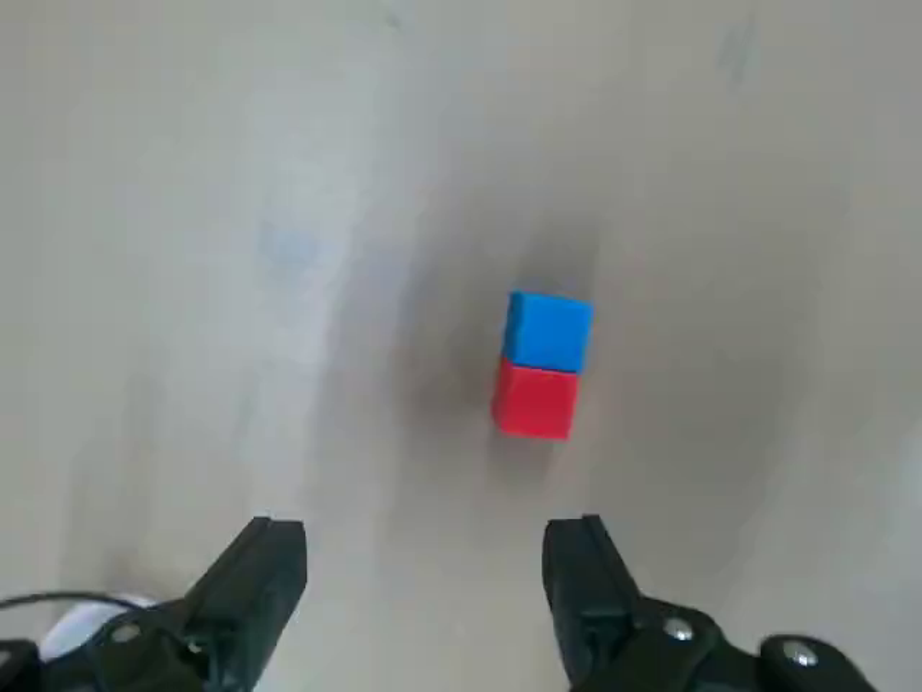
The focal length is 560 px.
Tell me how wide the small bright blue cube-like block near (545, 325) is.
(A) 1.0 inches
(B) 1.6 inches
-> (B)
what depth is the red block near (533, 400) at
(A) 6.5 inches
(B) 17.7 inches
(C) 10.7 inches
(D) 29.3 inches
-> (C)
What distance is the small bright blue cube-like block near (545, 325) from the camera at?
(A) 16.5 inches
(B) 10.6 inches
-> (B)
